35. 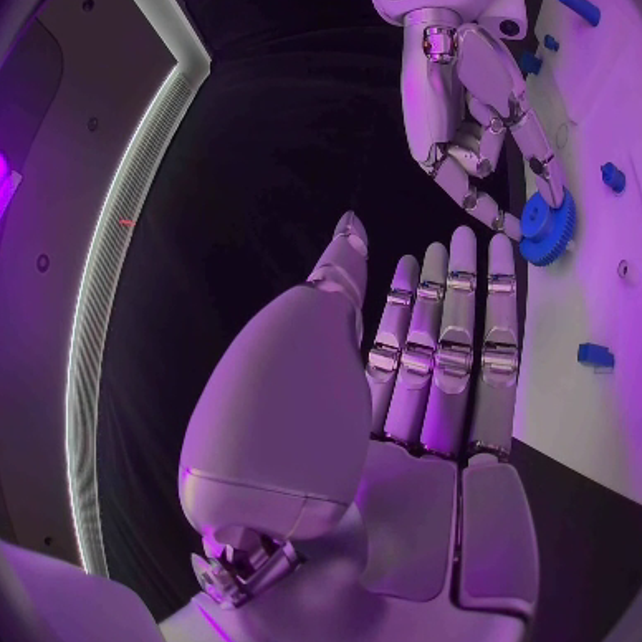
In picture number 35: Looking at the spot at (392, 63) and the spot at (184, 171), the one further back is the spot at (184, 171).
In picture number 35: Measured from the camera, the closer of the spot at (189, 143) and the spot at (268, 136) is the spot at (268, 136).
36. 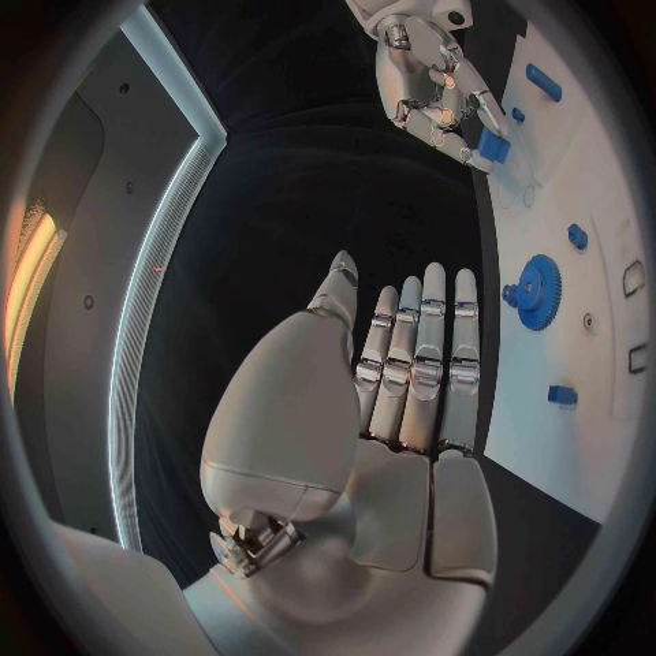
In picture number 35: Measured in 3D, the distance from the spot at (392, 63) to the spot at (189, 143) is 96 cm.
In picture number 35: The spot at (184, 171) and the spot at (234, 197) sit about 43 cm from each other.
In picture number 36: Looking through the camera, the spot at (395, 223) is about 53 cm away.
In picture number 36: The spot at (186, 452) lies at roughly 56 cm from the camera.
